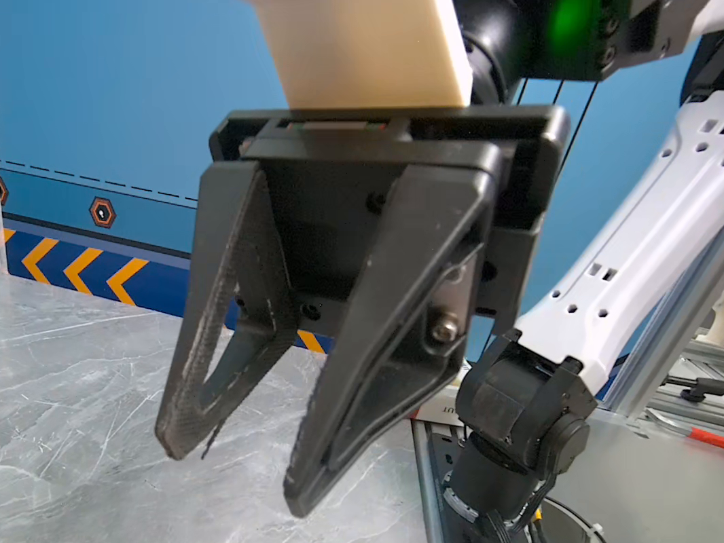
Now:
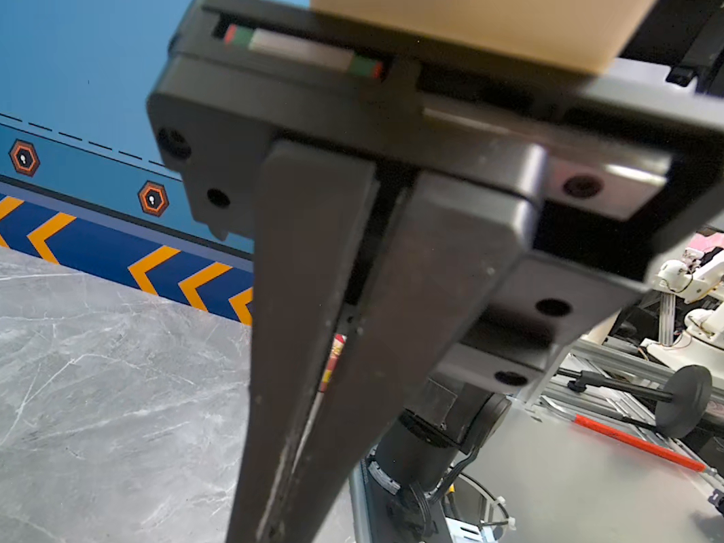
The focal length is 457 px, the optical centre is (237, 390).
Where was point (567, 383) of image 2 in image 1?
[680, 393]
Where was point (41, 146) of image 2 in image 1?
[117, 200]
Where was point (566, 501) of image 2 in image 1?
[679, 527]
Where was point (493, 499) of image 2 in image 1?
[589, 527]
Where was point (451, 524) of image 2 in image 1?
out of view
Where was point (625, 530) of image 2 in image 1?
out of view
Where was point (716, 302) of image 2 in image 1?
out of view
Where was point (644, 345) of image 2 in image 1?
out of view
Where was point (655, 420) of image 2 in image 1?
out of view
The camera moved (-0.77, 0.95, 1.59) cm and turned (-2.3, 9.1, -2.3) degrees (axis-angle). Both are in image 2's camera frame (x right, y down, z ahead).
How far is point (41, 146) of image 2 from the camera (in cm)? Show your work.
In image 1: (117, 200)
Lens distortion: small, but non-square pixels can throw off triangulation
Depth by eye: about 65.3 cm
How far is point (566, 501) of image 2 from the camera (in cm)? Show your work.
In image 1: (679, 527)
Lens distortion: small, but non-square pixels can throw off triangulation
Depth by eye: about 50.6 cm
